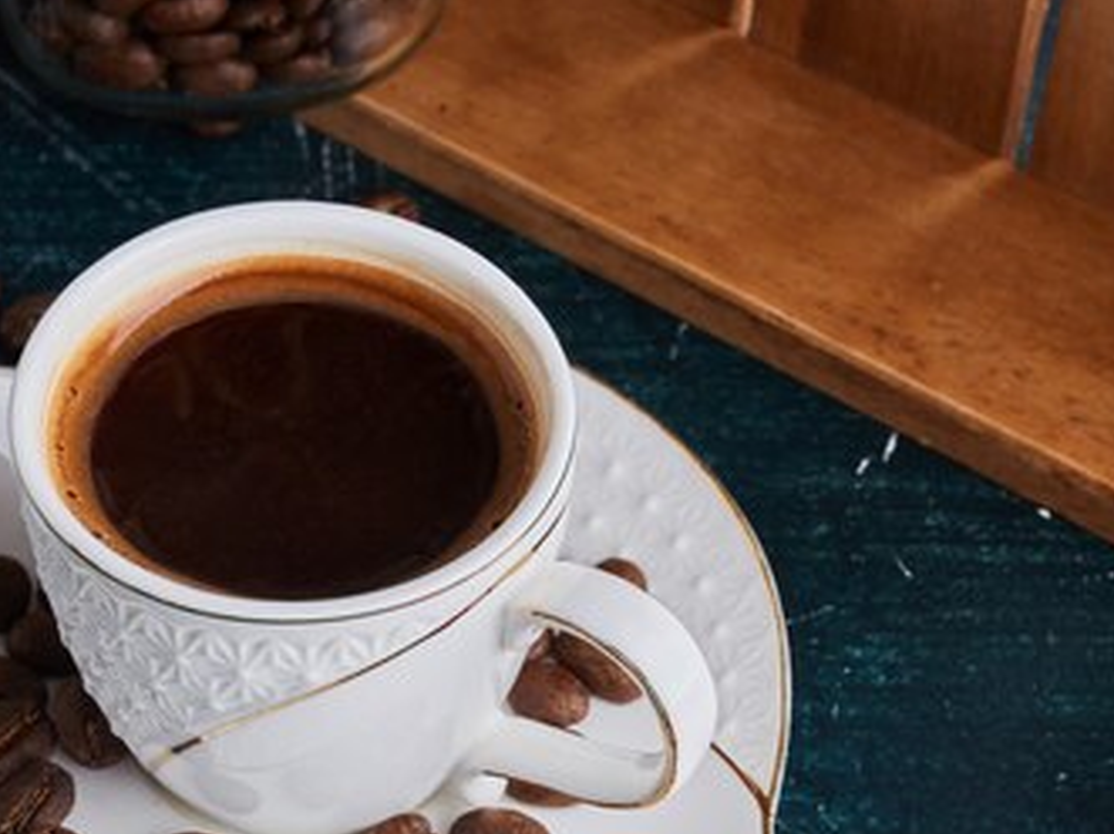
**Determine whether the coffee cup handle is narrower than 0.05 m. Format: JSON**
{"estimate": true}

**In this image, is the white coffee cup at (361,654) narrower than 0.2 m? Format: JSON**
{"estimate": true}

**What is the length of the black coffee in cup at (294,432) at its widest or tallest, whichever is longer? I need it in metres. Format: JSON**
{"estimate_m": 0.070}

**Need depth of the white coffee cup at (361,654) from the camera. I need it in metres. Format: JSON**
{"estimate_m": 0.573}

**If I'm looking through this camera, how far away is the coffee cup handle? I need it in metres. Format: JSON**
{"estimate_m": 0.570}

